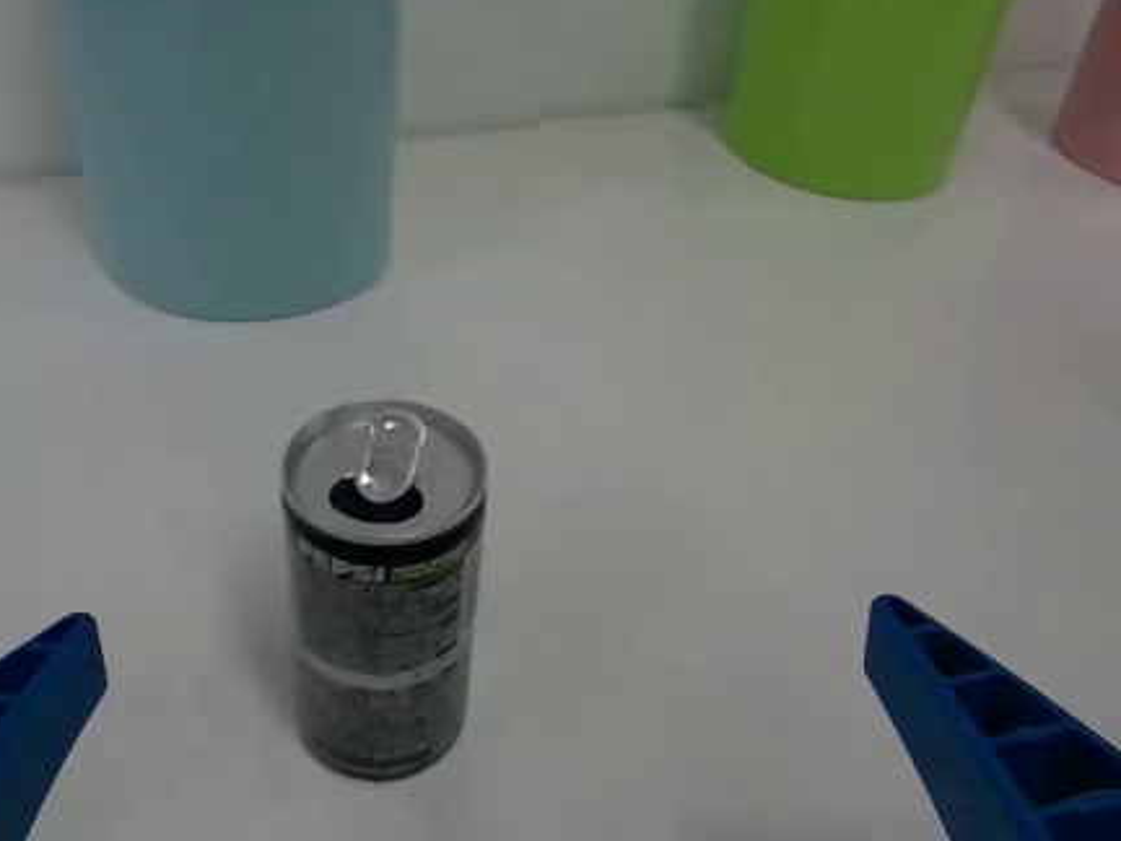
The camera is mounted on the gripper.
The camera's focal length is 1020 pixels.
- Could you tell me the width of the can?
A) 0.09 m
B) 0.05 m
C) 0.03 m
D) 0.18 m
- B) 0.05 m
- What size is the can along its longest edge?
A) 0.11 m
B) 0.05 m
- A) 0.11 m
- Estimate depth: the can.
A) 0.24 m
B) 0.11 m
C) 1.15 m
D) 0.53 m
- A) 0.24 m
